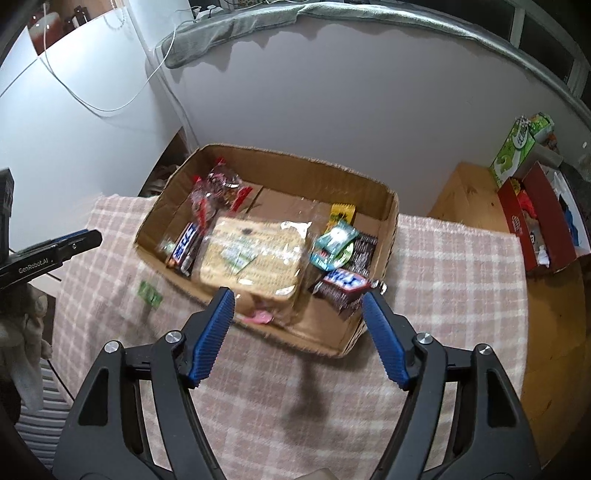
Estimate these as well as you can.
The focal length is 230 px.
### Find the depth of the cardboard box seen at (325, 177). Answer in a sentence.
The camera depth at the cardboard box seen at (325, 177) is 24.5 cm.

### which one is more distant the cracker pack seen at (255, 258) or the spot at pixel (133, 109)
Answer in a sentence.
In terms of distance to the camera, between the cracker pack seen at (255, 258) and the spot at pixel (133, 109) the larger belongs to the spot at pixel (133, 109).

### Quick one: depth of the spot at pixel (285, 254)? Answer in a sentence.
The camera is separated from the spot at pixel (285, 254) by 21.4 cm.

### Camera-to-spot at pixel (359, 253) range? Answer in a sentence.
The spot at pixel (359, 253) has a depth from the camera of 22.9 cm.

